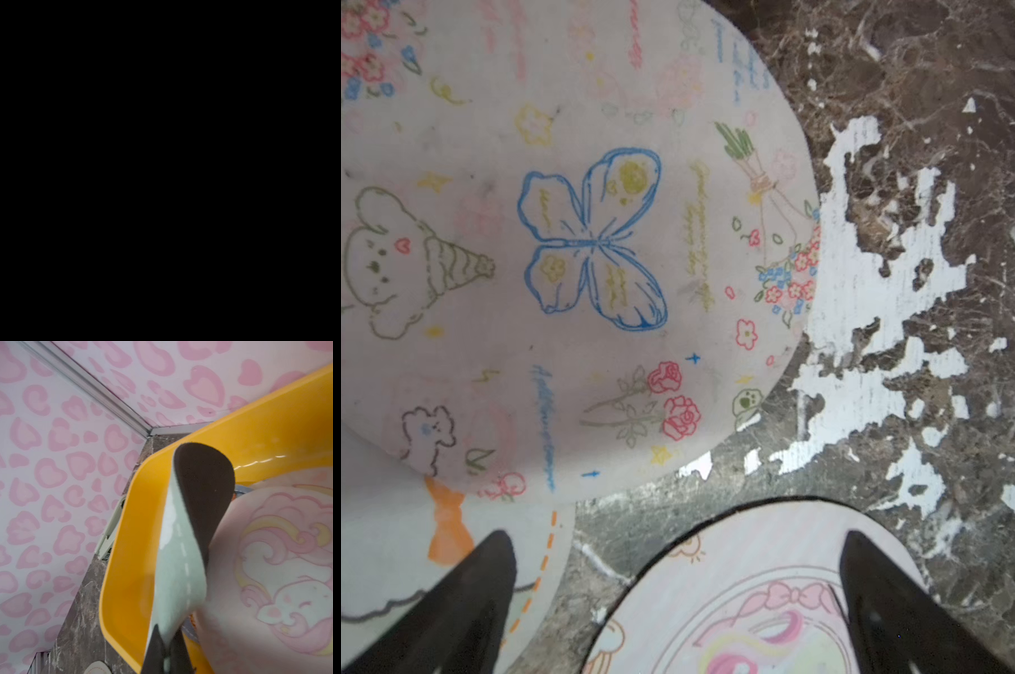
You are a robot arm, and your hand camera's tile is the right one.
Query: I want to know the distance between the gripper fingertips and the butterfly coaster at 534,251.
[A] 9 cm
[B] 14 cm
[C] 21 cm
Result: A
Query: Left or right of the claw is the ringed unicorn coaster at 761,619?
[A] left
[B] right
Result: B
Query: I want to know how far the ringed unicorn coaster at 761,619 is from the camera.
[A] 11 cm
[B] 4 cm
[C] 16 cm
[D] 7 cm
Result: C
